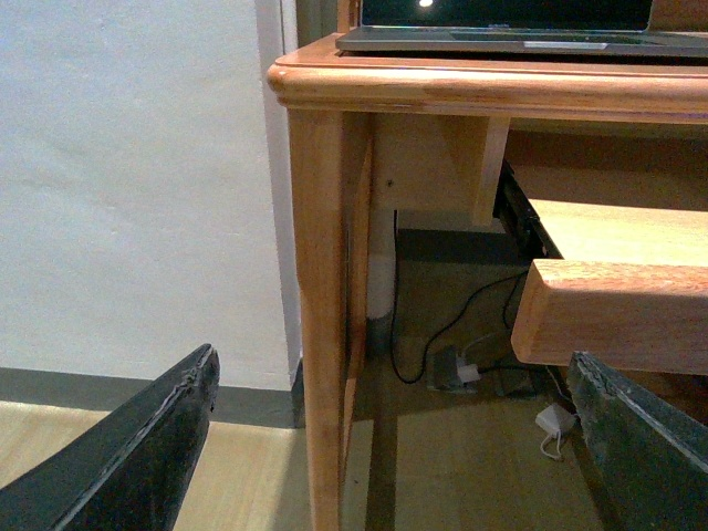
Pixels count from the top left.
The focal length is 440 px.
### In which lateral direction, left or right, does the desk leg at x=322, y=333 sit relative to the gripper?
left

### What forward distance along the approach axis separates the fingertips from the desk leg at x=322, y=333 in mm? A rough figure will do.
237

